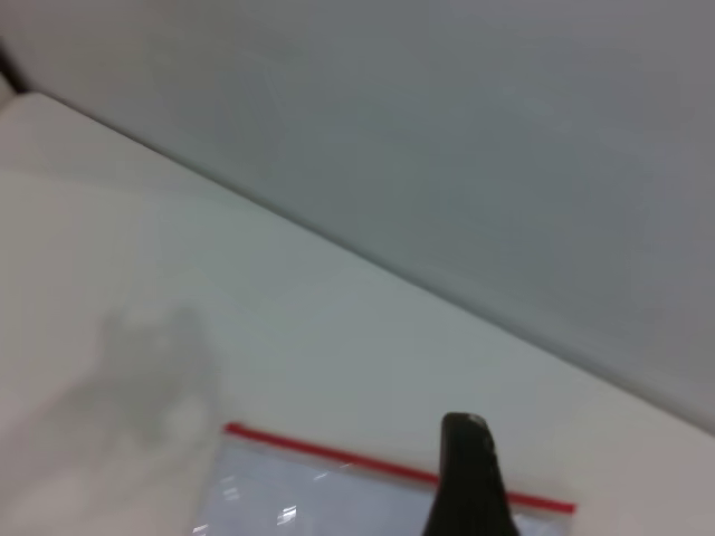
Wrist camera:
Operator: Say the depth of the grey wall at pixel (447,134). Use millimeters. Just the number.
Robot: 500
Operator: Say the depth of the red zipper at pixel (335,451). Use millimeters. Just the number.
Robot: 637
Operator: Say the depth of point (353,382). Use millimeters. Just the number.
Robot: 675
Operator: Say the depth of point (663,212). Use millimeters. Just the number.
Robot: 436
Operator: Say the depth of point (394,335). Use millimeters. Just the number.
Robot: 699
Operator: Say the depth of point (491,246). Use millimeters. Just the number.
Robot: 591
